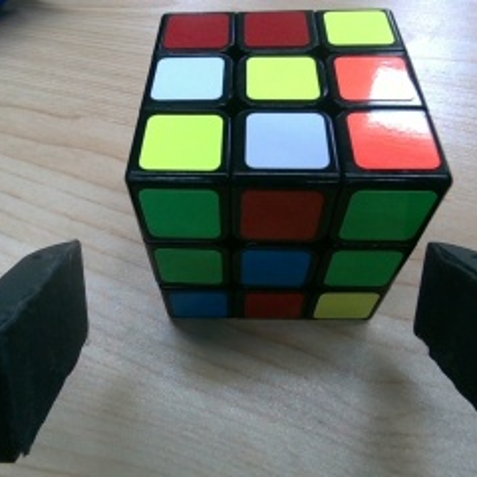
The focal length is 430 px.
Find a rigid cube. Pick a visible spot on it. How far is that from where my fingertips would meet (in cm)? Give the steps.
Where the fingertips would meet: at (249, 263), depth ≈ 11.2 cm
Rigid cube: at (283, 158), depth ≈ 7.6 cm
Ahead = object depth - fingertip depth = 7.6 - 11.2 = -3.6 cm
Right of the fingertips ≈ 0.3 cm
Down from the fingertips ≈ -2.1 cm
Distance = √(ahead² + right² + down²) = √((-3.6)² + 0.3² + (-2.1)²) = 4.2 cm
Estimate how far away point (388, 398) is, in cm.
10.6
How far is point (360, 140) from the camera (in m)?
0.08
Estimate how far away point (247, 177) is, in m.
0.07
